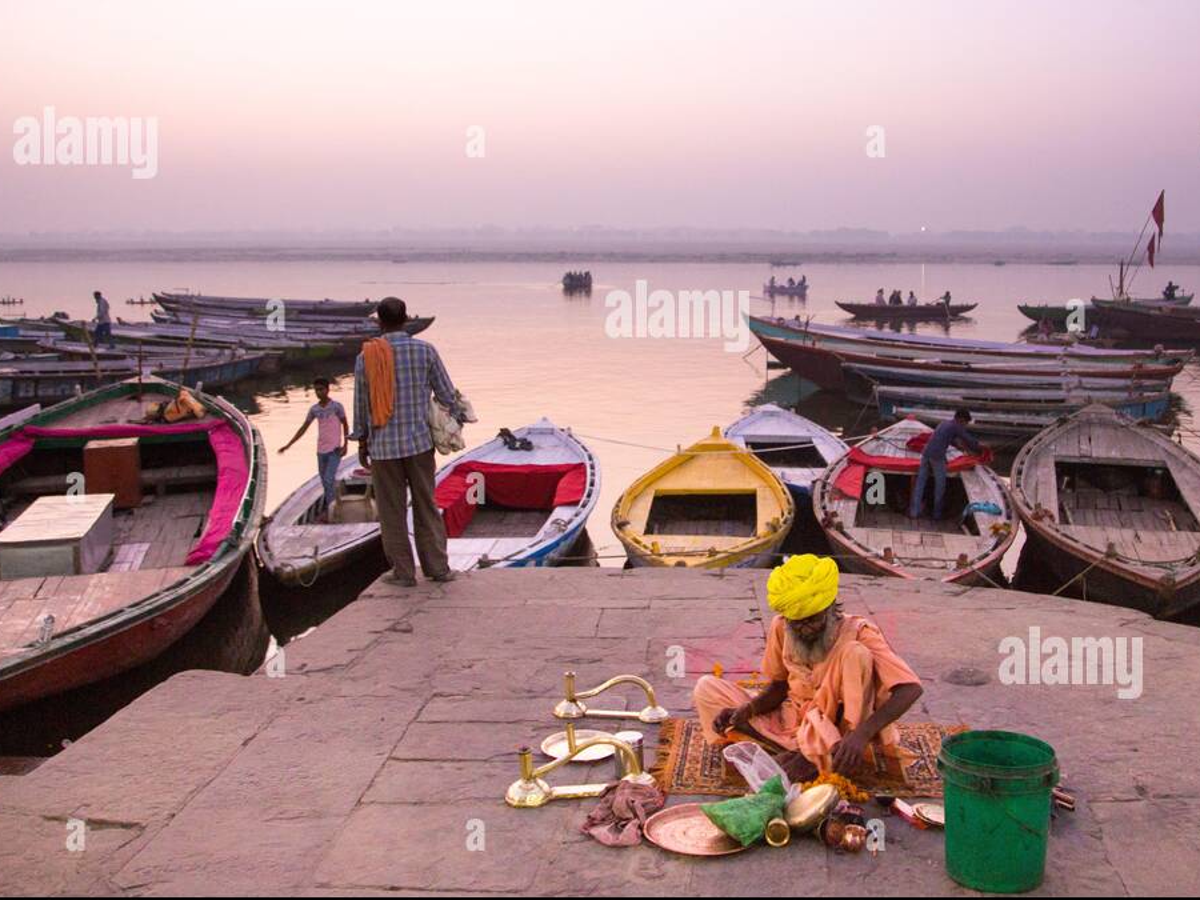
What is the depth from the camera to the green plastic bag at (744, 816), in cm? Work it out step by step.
Edge pixels: (706, 816), (784, 785)
True size parallel to the image plane ~ 28.7 cm
Size in pixels = sqrt((784 - 706)**2 + (816 - 785)**2) = 84 px
Focal length ~ 1030 px
Depth = focal length * true size / size in pixels = 1030 * 28.7 / 84 = 351.9 cm
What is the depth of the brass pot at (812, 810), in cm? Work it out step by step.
Edge pixels: (787, 824), (836, 787)
True size parallel to the image plane ~ 21.3 cm
Size in pixels = sqrt((836 - 787)**2 + (824 - 787)**2) = 61 px
Depth = focal length * true size / size in pixels = 1030 * 21.3 / 61 = 359.7 cm
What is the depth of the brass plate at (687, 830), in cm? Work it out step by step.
Edge pixels: (645, 839), (739, 845)
True size parallel to the image plane ~ 32.5 cm
Size in pixels = sqrt((739 - 645)**2 + (845 - 839)**2) = 94 px
Depth = focal length * true size / size in pixels = 1030 * 32.5 / 94 = 356.1 cm
